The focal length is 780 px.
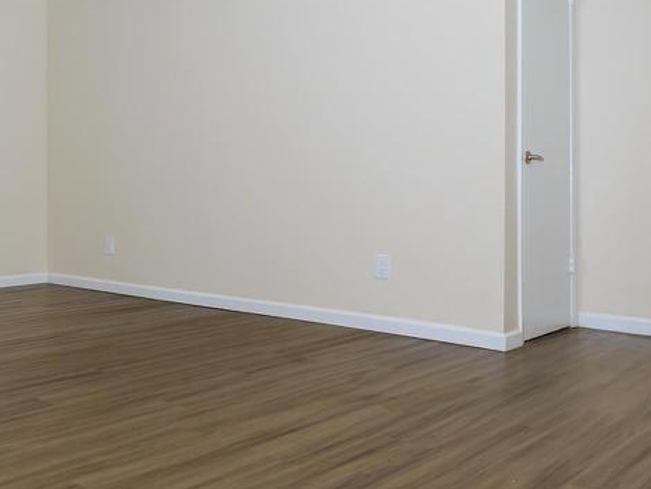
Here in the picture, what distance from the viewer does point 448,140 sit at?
14.3ft

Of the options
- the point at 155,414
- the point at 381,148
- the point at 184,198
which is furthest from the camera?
the point at 184,198

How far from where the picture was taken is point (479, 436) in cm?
280

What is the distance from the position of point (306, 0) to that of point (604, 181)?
202 centimetres

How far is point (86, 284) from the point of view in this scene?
6.12 meters

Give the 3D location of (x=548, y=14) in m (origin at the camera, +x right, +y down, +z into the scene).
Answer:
(1.18, -1.28, 4.64)

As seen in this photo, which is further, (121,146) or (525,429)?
(121,146)

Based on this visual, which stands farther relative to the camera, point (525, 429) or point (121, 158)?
point (121, 158)

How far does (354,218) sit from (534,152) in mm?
1012

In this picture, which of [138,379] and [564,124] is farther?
[564,124]

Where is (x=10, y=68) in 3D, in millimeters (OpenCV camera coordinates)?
(-2577, -1443, 5970)

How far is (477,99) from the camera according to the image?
14.0ft

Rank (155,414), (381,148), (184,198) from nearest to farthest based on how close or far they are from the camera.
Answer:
(155,414) → (381,148) → (184,198)

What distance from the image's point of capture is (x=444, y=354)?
410 centimetres

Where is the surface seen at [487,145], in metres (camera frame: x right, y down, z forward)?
(0.78, -0.51, 4.25)

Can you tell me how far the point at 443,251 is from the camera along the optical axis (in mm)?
4412

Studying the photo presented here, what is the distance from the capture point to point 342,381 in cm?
345

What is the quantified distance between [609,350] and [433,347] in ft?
2.84

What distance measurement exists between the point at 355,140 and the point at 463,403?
1.94 m

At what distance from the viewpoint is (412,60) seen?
4453mm

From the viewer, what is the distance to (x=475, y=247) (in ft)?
14.1

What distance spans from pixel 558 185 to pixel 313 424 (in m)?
2.56

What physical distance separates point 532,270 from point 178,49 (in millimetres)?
2755
